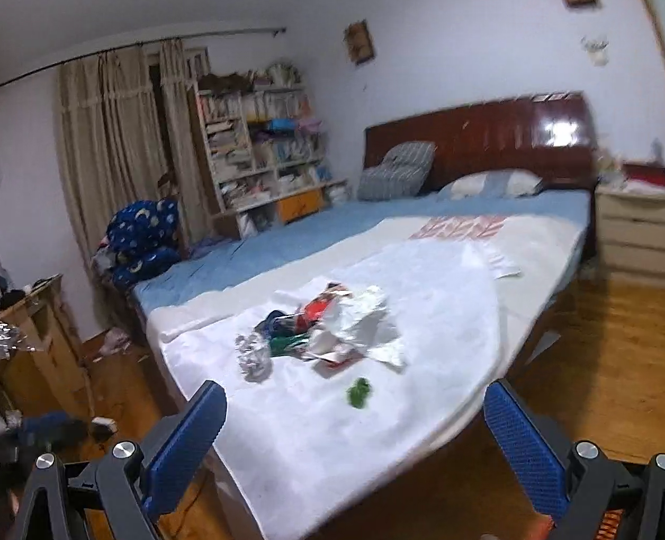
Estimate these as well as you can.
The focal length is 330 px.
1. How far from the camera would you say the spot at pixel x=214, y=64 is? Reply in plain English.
The range from the camera to the spot at pixel x=214, y=64 is 2587 millimetres.
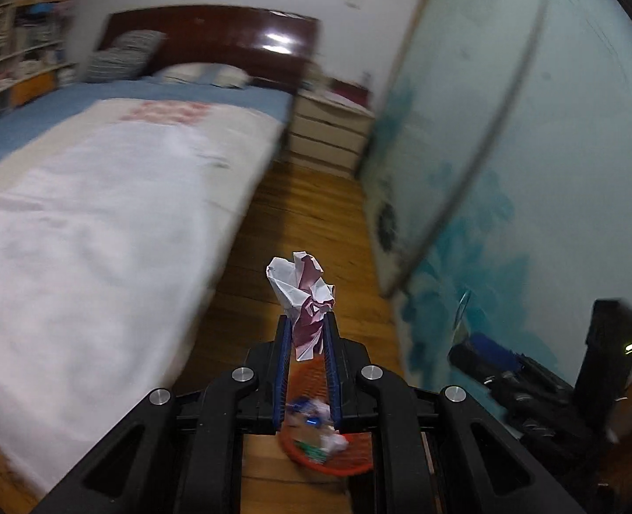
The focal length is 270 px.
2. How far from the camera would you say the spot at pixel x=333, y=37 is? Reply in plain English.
The range from the camera to the spot at pixel x=333, y=37 is 1473 millimetres.
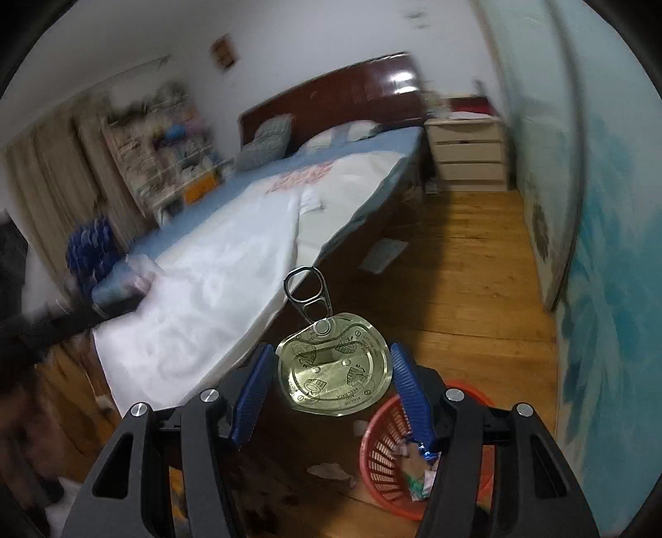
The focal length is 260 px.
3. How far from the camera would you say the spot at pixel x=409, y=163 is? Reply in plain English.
The range from the camera to the spot at pixel x=409, y=163 is 988 millimetres.
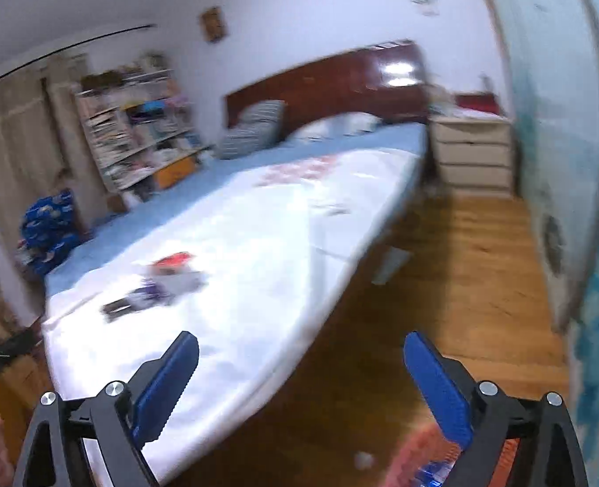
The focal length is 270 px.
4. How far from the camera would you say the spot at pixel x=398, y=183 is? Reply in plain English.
The range from the camera to the spot at pixel x=398, y=183 is 716 millimetres.
